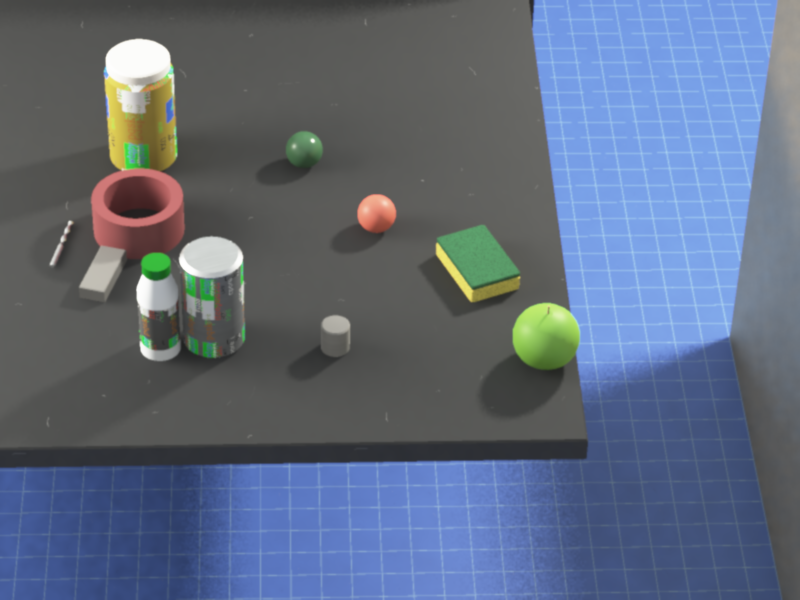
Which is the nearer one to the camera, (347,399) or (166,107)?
(347,399)

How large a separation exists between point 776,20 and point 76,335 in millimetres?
1088

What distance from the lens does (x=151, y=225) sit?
112.96 inches

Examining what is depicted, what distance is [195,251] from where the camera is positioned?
2.722m

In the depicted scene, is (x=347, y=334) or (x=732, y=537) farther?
(x=732, y=537)

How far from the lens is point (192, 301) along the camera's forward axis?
2.727m

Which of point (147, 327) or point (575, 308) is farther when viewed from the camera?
point (575, 308)

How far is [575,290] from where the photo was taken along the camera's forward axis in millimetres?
3819

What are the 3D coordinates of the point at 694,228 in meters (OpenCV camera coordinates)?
(0.447, -0.109, 3.931)

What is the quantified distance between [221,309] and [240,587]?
0.737 metres

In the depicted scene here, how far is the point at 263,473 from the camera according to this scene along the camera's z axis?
3.525 meters

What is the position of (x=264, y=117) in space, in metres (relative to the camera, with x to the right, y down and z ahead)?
(-0.162, -0.218, 3.095)

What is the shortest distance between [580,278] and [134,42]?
1.084 metres

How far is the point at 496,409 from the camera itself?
272.8cm

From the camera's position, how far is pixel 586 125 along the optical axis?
162.07 inches

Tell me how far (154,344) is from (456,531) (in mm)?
814

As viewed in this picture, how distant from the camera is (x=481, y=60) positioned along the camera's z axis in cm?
318.9
